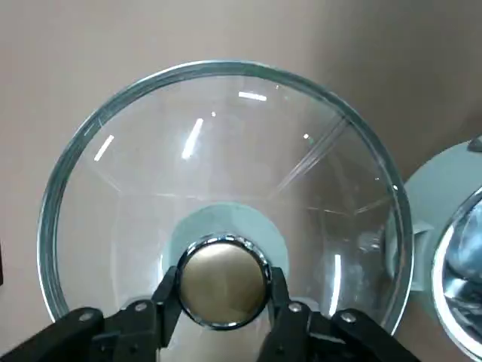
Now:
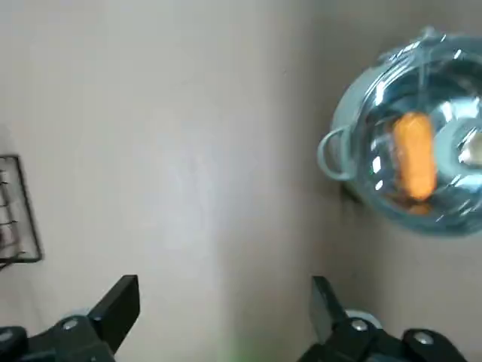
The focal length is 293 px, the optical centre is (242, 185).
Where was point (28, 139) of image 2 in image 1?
out of view
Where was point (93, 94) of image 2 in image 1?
[92, 102]
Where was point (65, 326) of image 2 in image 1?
on the gripper
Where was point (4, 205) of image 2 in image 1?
out of view
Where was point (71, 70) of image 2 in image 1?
[70, 66]
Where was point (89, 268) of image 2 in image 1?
[40, 306]
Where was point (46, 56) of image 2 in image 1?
[41, 42]
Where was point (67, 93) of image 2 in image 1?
[59, 93]
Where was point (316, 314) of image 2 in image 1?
on the gripper
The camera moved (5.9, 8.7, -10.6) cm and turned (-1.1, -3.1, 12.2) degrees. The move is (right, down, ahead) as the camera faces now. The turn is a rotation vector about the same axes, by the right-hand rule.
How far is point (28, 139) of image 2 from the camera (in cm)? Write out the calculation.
Same point in image 1: out of view, so can't triangulate
Depth ≈ 57.8 cm
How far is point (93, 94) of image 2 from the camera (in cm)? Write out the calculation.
Same point in image 1: (92, 102)
Lens distortion: small
Corrected for the turn = (92, 102) rotated by (1.1, 3.1, -12.2) degrees = (97, 130)
Parallax in y = 130 - 94 = 36 px
Pixels from centre = 130 - 185 = -55 px
Depth = (focal length * move down - pixels from centre * move ahead) / parallax = (293 * 8.7 - (-55) * (-10.6)) / 36 = (2549.1 - 583) / 36 = 1966.1 / 36 = 54.6 cm
